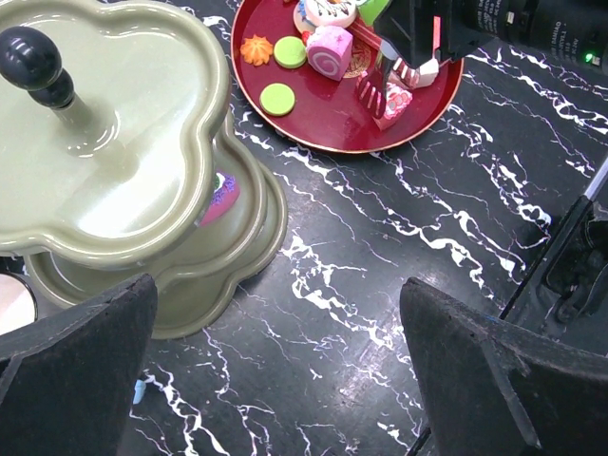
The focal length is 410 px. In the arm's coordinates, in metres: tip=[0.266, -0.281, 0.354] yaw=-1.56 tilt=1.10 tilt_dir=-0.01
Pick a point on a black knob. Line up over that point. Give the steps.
Black knob: pixel (26, 56)
Spot straight below the gripper: (267, 312)
Error right in the image ≈ -0.118 m
Error up in the image ≈ 0.107 m
Image right, in the arm's axes = (cos(yaw), sin(yaw)) = (cos(-1.56), sin(-1.56)) = (0.011, -1.000)
Image up, in the arm's axes = (-sin(yaw), cos(yaw)) = (1.000, 0.011)
Move = error right × image right + error up × image up = -0.118 × (0.011, -1.000) + 0.107 × (1.000, 0.011) = (0.106, 0.119) m
Target = tip + move = (0.266, -0.281) + (0.106, 0.119) = (0.372, -0.162) m
Distance to move = √(0.106² + 0.119²) = 0.159 m
Lined up already (within 0.02 m)? 0.159 ≥ 0.02, so no
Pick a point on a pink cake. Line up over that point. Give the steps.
Pink cake: pixel (328, 42)
Spot straight below the gripper: (267, 312)
Error right in the image ≈ 0.068 m
Error up in the image ≈ 0.313 m
Image right, in the arm's axes = (cos(yaw), sin(yaw)) = (cos(-1.56), sin(-1.56)) = (0.011, -1.000)
Image up, in the arm's axes = (-sin(yaw), cos(yaw)) = (1.000, 0.011)
Move = error right × image right + error up × image up = 0.068 × (0.011, -1.000) + 0.313 × (1.000, 0.011) = (0.314, -0.065) m
Target = tip + move = (0.266, -0.281) + (0.314, -0.065) = (0.580, -0.346) m
Distance to move = √(0.314² + (-0.065)²) = 0.321 m
Lined up already (within 0.02 m)? 0.321 ≥ 0.02, so no
